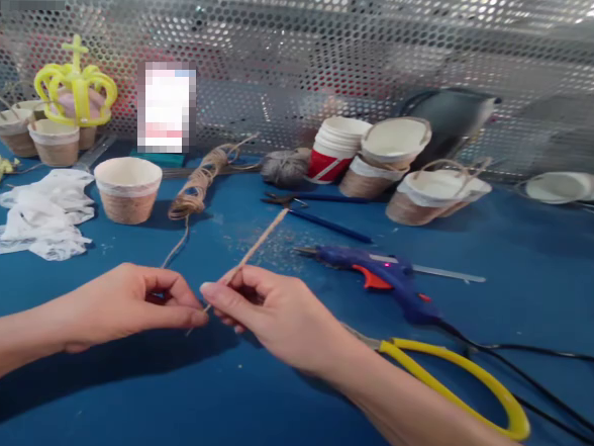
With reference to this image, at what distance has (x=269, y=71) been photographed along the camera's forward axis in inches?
19.38

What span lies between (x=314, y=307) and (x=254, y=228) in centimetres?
20.9

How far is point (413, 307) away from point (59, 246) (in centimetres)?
35.1

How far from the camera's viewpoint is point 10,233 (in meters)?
0.263

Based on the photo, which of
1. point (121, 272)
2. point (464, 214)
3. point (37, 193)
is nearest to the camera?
point (121, 272)

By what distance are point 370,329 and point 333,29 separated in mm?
480

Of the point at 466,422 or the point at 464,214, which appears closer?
the point at 466,422

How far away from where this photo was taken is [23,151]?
15.13 inches

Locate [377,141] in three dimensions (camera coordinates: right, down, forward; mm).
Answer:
(95, -143, 498)

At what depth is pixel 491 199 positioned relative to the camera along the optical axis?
2.230 feet

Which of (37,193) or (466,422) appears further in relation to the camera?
(37,193)

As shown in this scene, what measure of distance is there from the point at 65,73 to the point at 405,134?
0.470 meters

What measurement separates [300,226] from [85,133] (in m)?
0.386

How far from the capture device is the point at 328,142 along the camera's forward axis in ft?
1.693

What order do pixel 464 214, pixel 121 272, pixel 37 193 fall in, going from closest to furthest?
1. pixel 121 272
2. pixel 37 193
3. pixel 464 214

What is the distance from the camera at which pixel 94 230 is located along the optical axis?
0.317 metres

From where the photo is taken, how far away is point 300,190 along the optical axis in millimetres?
528

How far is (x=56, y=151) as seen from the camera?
0.379 m

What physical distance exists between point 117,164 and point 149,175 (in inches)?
1.63

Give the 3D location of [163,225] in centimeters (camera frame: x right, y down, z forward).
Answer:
(-15.8, 0.3, 36.6)

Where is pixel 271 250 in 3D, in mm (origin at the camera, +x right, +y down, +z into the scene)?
(-31, 42, 386)

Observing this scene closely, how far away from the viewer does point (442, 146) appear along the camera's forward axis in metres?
0.568
